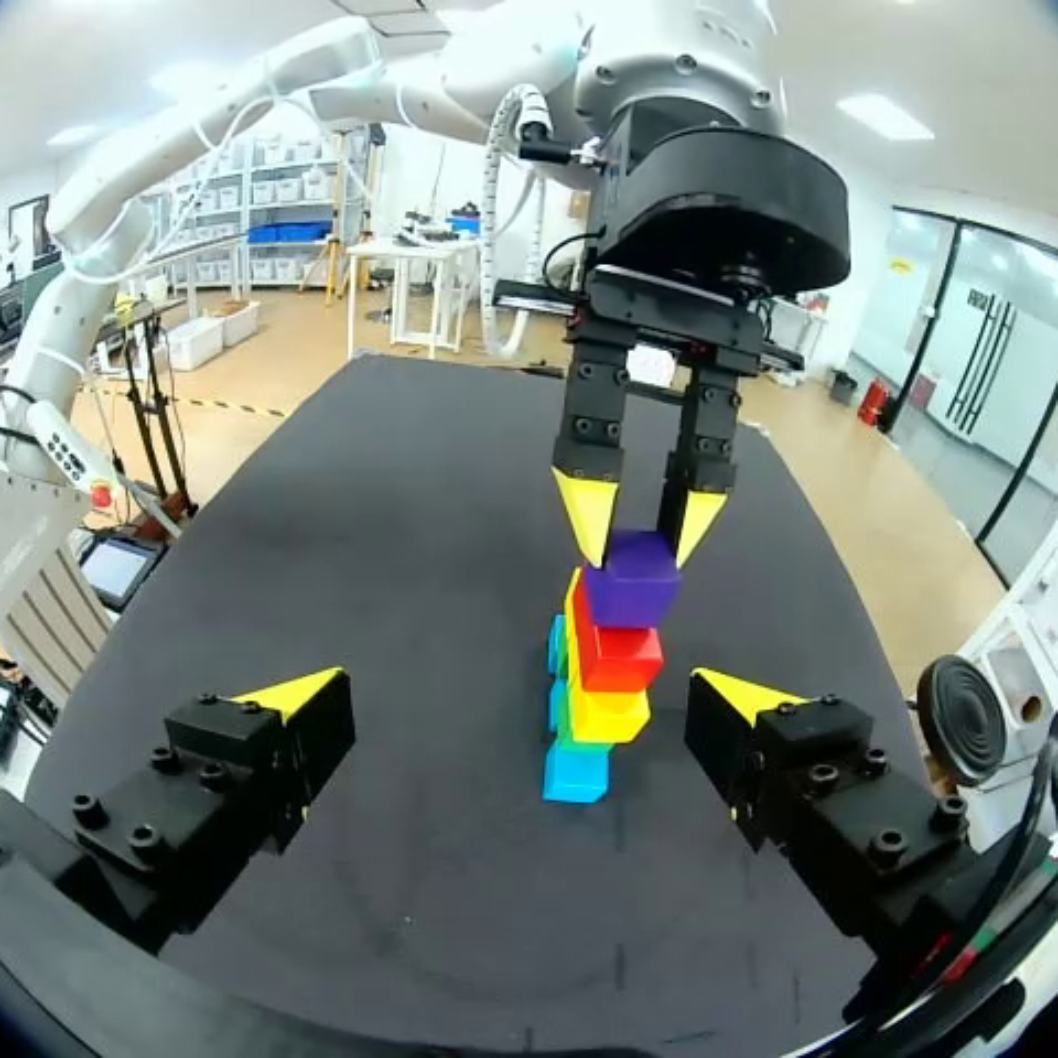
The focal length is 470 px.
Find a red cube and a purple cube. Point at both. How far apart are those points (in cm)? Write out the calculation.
Red cube: at (618, 660), depth ~ 18.6 cm
Purple cube: at (633, 589), depth ~ 18.0 cm
Gap across the image ~ 3.1 cm
Depth gap = 18.6 - 18.0 = 0.6 cm
Distance = sqrt(gap across the image**2 + depth gap**2) = sqrt(3.1**2 + 0.6**2) = 3.2 cm
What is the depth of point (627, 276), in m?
0.153
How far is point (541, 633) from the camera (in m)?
0.330
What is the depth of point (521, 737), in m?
0.263
